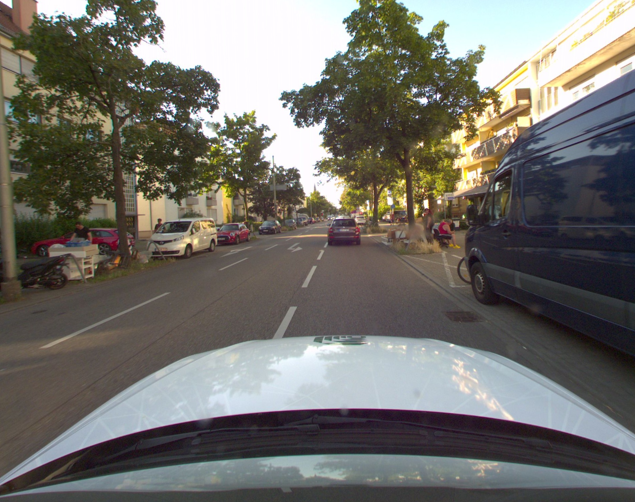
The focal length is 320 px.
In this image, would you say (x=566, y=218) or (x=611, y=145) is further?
(x=566, y=218)

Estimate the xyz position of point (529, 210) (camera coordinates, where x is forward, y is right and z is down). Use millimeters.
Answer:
(3574, 2481, -471)

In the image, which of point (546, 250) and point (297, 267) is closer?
point (546, 250)

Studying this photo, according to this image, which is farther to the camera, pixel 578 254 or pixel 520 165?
pixel 520 165

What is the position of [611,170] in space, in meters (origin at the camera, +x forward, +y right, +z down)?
(2.42, 2.40, -0.64)

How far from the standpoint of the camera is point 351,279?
773 cm

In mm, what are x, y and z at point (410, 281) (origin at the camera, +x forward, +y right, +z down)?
(7269, 2108, 671)

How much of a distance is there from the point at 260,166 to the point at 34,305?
1971 cm

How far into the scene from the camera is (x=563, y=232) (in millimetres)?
2992

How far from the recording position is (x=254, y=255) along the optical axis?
45.6ft

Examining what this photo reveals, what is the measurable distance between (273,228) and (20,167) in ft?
63.3

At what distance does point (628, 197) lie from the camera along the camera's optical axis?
2.25 m

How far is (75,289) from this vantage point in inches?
351

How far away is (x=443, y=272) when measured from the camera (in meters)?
8.16

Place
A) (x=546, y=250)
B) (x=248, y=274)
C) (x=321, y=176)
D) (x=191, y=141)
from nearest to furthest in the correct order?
(x=546, y=250), (x=248, y=274), (x=191, y=141), (x=321, y=176)

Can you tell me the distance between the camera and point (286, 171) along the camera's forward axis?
41044mm

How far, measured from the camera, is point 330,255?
12.7 metres

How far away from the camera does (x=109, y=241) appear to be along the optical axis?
58.7 ft

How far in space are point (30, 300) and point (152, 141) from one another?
555 cm

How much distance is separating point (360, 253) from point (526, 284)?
9.39 meters

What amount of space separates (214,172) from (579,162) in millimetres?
25194

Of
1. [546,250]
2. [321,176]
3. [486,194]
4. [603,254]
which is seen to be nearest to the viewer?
[603,254]

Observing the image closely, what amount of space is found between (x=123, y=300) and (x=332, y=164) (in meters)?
20.9
